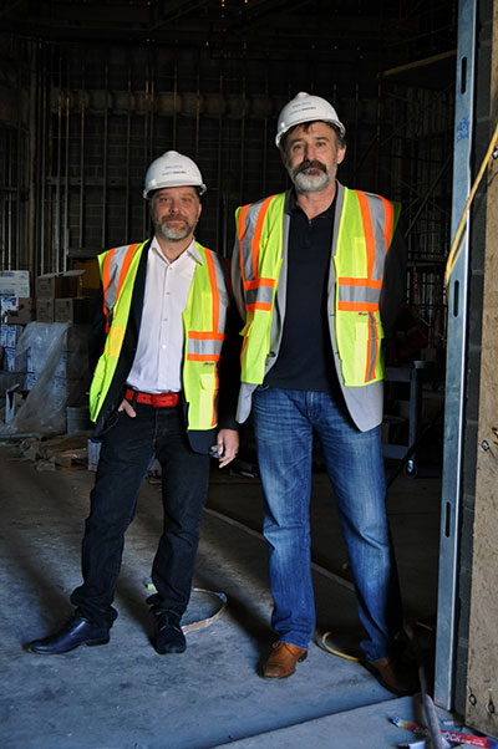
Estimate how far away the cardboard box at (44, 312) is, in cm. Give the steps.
Endpoints: (44, 299), (44, 322)
True size ~ 34.3 cm
Size in the image = 322 - 299 = 23 px
Focal length ~ 840 px
Distance = focal length * true size / size in the image = 840 * 34.3 / 23 = 1252.7 cm
